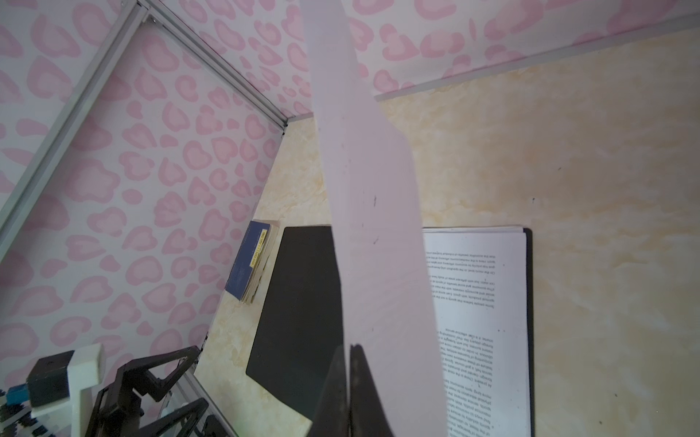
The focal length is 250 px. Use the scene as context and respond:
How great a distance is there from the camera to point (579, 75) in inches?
13.26

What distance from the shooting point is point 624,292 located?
0.807 ft

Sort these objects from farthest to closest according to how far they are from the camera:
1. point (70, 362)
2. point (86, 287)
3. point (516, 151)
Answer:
point (86, 287), point (516, 151), point (70, 362)

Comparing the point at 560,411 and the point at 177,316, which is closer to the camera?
the point at 560,411

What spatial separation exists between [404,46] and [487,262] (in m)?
0.39

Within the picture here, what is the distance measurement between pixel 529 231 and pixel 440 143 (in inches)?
7.62

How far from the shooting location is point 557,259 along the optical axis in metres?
0.28

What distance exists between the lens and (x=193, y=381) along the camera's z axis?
0.61m

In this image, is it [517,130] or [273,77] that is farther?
[273,77]

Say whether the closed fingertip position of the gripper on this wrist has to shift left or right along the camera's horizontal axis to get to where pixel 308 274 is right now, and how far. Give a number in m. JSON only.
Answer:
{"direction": "left", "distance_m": 0.079}

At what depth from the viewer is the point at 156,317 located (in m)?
0.63

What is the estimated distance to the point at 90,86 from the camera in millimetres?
482

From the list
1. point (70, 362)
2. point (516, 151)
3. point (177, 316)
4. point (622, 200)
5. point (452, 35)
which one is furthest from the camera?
point (177, 316)

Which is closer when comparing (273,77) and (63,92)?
(63,92)

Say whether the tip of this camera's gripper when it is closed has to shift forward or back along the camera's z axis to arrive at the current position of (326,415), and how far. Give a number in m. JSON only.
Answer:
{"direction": "back", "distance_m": 0.032}

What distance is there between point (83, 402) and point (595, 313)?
1.708ft

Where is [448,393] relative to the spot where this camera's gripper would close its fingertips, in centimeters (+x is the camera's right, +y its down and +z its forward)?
(12.4, 14.8, 20.3)

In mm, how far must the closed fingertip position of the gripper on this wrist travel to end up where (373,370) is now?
24

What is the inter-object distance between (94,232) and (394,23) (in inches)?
28.60

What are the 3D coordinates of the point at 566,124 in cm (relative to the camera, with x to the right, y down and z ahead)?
(29.2, -11.9, 32.6)

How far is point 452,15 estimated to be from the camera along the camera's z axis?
1.275 feet

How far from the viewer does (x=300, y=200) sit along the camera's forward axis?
1.967 ft

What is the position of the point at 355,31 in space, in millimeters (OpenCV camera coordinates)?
(14, -333, 463)

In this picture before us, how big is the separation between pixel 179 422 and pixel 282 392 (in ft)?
0.65

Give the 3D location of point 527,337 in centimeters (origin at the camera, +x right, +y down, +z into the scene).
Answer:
(20.2, 12.4, 27.4)

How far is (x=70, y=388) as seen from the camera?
227mm

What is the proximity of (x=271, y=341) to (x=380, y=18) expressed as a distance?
605 millimetres
